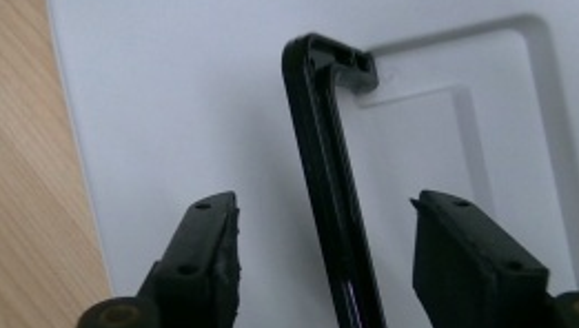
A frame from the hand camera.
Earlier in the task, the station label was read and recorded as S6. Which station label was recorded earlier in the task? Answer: S6
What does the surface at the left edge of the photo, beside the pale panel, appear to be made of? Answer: It appears to be made of wood or a wood-effect material.
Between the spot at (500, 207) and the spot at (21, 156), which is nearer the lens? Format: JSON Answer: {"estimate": "spot at (500, 207)"}
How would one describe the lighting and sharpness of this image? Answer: Dim lighting, slightly soft and grainy
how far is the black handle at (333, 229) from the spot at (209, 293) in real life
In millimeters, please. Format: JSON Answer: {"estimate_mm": 37}
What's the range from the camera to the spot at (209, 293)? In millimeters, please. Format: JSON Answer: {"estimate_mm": 72}
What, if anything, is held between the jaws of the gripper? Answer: The gripper is not holding anything; its jaws are open on either side of a black bar.
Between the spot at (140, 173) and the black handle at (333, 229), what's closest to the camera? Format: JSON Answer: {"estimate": "black handle at (333, 229)"}
